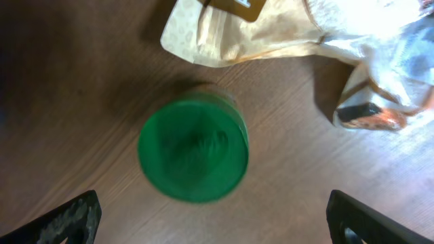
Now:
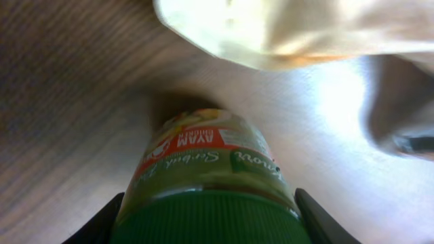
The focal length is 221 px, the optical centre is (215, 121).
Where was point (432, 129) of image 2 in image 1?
[352, 99]
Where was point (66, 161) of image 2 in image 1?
[126, 137]
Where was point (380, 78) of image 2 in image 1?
[316, 71]
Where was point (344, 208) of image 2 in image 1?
[327, 183]
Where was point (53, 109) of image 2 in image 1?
[121, 104]
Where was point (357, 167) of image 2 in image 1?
[324, 143]
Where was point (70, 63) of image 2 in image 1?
[130, 79]
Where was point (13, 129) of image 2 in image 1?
[102, 117]
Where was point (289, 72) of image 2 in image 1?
[249, 73]
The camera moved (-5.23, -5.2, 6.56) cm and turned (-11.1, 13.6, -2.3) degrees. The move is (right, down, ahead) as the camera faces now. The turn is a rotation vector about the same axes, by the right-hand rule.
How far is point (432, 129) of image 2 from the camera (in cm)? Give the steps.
Match in image 1: (352, 99)
Lens distortion: small
Without the rotation = (352, 99) rotated by (11.1, -13.6, 2.3) degrees = (292, 63)
Parallax in x = 292 − 432 = -140 px
Pixels from centre = 292 − 215 = 77 px
Depth = (focal length × move right − pixels from centre × move ahead) ÷ parallax = (221 × (-5.23) − 77 × 6.56) ÷ (-140) = (-1155.83 − 505.12) ÷ (-140) = -1660.95 ÷ (-140) = 11.9 cm
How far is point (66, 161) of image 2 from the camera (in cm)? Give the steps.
Match in image 1: (126, 137)
Lens distortion: small
Without the rotation = (126, 137) rotated by (11.1, -13.6, 2.3) degrees = (56, 88)
Parallax in y = 88 − 161 = -73 px
Pixels from centre = 88 − 121 = -33 px
Depth = (focal length × move down − pixels from centre × move ahead) ÷ parallax = (221 × (-5.2) − (-33) × 6.56) ÷ (-73) = (-1149.2 − (-216.48)) ÷ (-73) = -932.72 ÷ (-73) = 12.8 cm
